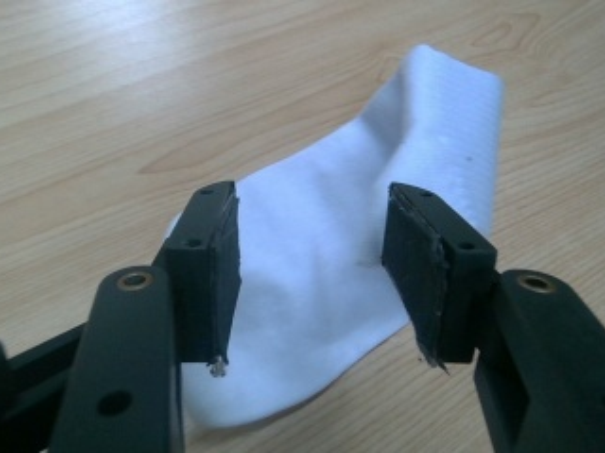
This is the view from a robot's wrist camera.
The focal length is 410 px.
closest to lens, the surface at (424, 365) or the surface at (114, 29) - The surface at (424, 365).
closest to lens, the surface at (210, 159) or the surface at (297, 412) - The surface at (297, 412).
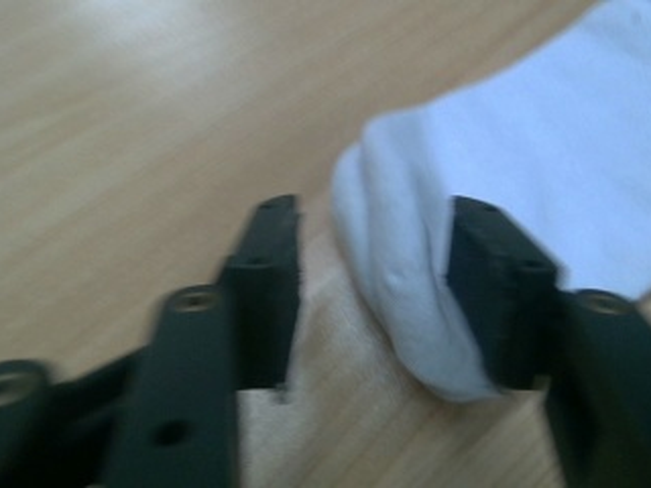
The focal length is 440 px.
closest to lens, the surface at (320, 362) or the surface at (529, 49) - The surface at (320, 362).
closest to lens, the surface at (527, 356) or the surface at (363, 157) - The surface at (527, 356).
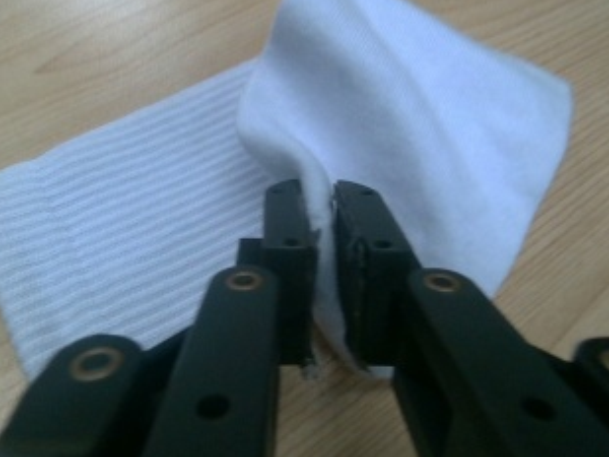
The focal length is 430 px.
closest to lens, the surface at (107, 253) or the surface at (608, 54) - The surface at (107, 253).
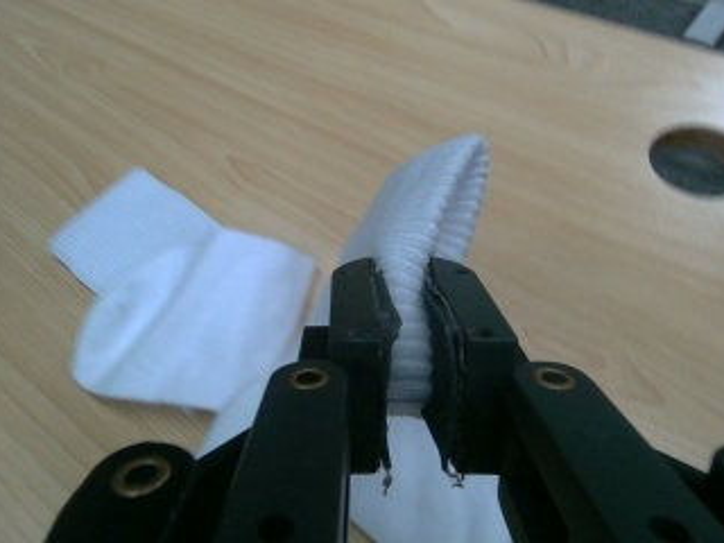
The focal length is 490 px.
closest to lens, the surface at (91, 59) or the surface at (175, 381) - The surface at (175, 381).
